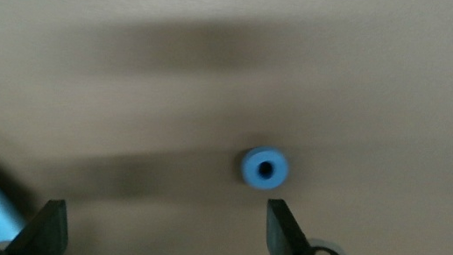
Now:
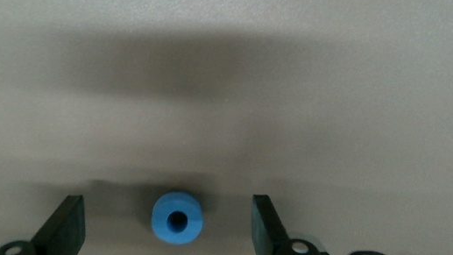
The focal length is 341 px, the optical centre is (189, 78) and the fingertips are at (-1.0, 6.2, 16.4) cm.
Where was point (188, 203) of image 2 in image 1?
[272, 154]
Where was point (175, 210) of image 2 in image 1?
[263, 161]
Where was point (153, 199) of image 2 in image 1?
[236, 155]
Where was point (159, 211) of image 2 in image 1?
[249, 163]
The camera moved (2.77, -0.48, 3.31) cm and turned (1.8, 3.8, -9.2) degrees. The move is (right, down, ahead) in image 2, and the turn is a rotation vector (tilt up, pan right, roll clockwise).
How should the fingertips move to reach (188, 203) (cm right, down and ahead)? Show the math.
Match in image 1: (272, 154)
Lens distortion: small
Without the rotation = (272, 154) rotated by (-1.8, -3.8, 9.2) degrees = (235, 175)
Disparity in x = 235 - 188 = 47 px
Pixels from centre = 235 - 189 = 46 px
Depth = (focal length * move right - pixels from centre * move ahead) / disparity = (341 * 2.77 - 46 * 3.31) / 47 = (944.57 - 152.26) / 47 = 792.31 / 47 = 16.9 cm
Right of the camera = (x - centre x) * depth / focal length = (188 - 189) * 16.9 / 341 = 0.0 cm
Down from the camera = (y - centre y) * depth / focal length = (203 - 78) * 16.9 / 341 = 6.2 cm
From the fingertips = (right, down, depth) - fingertips = (0.0, 6.2, 16.9) - (-1.0, 6.2, 16.4) = (1.0, 0.0, 0.5) cm
Would the fingertips close on that exact spot? yes
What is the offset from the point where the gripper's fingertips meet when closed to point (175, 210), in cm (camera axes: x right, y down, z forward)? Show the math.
Match in image 1: (263, 161)
Lens distortion: small
Without the rotation = (263, 161) rotated by (-1.8, -3.8, 9.2) degrees = (225, 180)
Disparity in x = 225 - 175 = 50 px
Pixels from centre = 225 - 189 = 36 px
Depth = (focal length * move right - pixels from centre * move ahead) / disparity = (341 * 2.77 - 36 * 3.31) / 50 = (944.57 - 119.16) / 50 = 825.41 / 50 = 16.5 cm
Right of the camera = (x - centre x) * depth / focal length = (175 - 189) * 16.5 / 341 = -0.7 cm
Down from the camera = (y - centre y) * depth / focal length = (210 - 78) * 16.5 / 341 = 6.4 cm
From the fingertips = (right, down, depth) - fingertips = (-0.7, 6.4, 16.5) - (-1.0, 6.2, 16.4) = (0.3, 0.2, 0.1) cm
Would the fingertips close on that exact spot? yes
